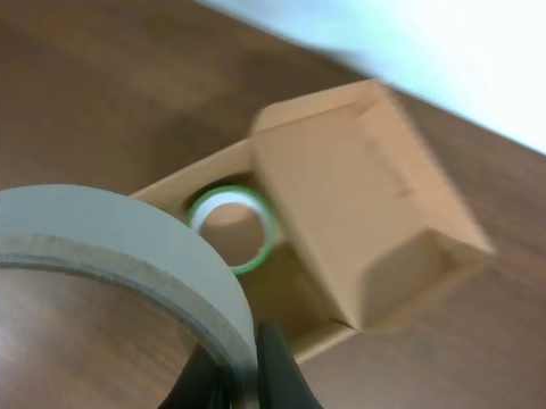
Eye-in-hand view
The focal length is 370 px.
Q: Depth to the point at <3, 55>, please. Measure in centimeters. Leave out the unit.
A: 47.6
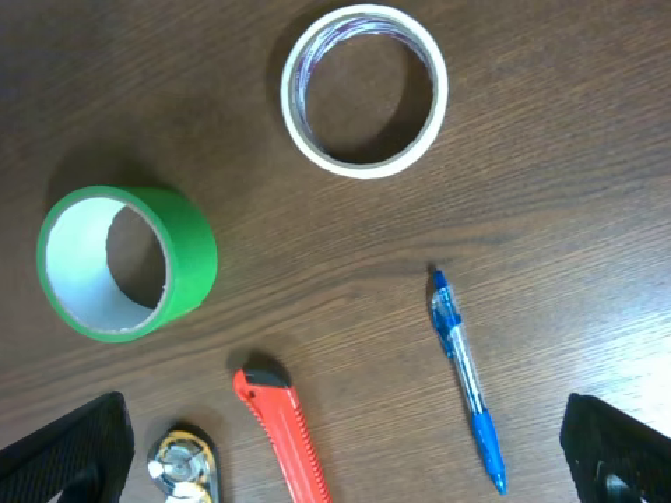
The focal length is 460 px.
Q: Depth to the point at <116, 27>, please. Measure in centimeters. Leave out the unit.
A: 29.3
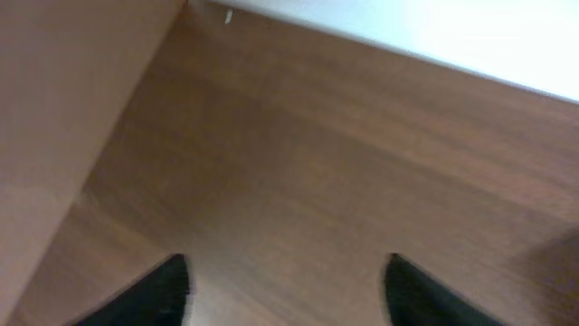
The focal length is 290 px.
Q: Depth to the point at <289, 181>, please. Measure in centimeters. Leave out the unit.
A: 43.7
